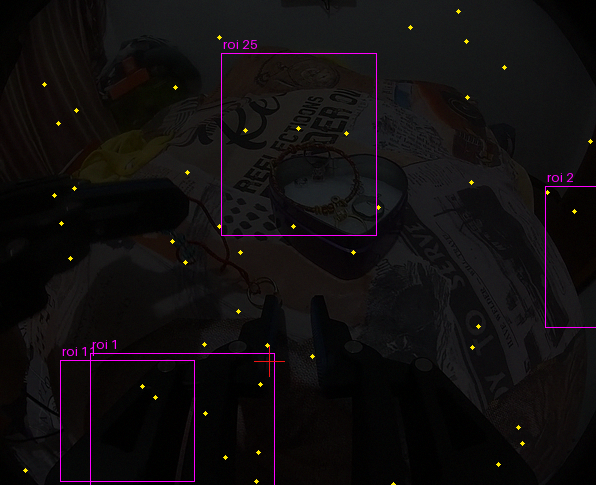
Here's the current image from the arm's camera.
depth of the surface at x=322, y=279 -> 13.5 cm
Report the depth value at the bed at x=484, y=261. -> 12.2 cm
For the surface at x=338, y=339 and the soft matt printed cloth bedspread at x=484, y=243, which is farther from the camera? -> the soft matt printed cloth bedspread at x=484, y=243
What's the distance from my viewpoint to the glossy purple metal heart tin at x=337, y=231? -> 11.4 cm
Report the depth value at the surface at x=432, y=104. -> 42.3 cm
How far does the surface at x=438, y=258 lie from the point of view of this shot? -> 13.2 cm
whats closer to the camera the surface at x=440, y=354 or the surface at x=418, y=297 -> the surface at x=440, y=354
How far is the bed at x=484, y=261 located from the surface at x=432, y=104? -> 53.3 cm
